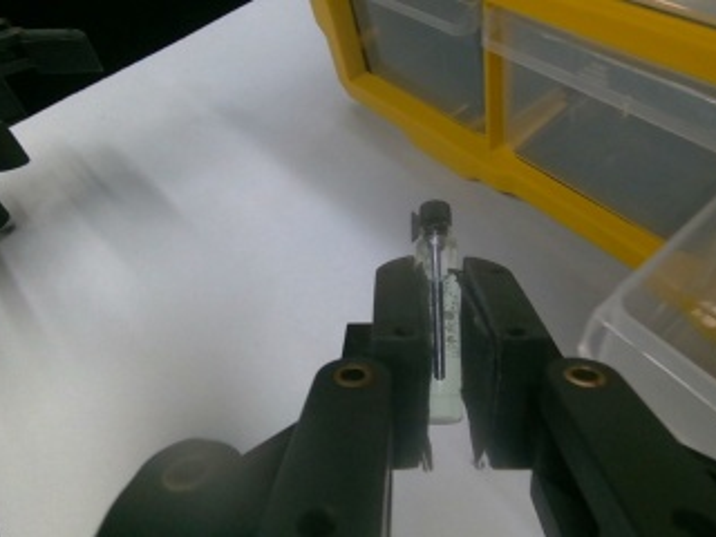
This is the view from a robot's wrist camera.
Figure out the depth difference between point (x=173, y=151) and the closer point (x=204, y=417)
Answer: About 0.130 m.
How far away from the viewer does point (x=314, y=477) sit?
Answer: About 0.051 m.
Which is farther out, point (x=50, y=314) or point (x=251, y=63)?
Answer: Point (x=251, y=63).
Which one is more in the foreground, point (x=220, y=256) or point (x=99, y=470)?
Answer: Point (x=99, y=470).
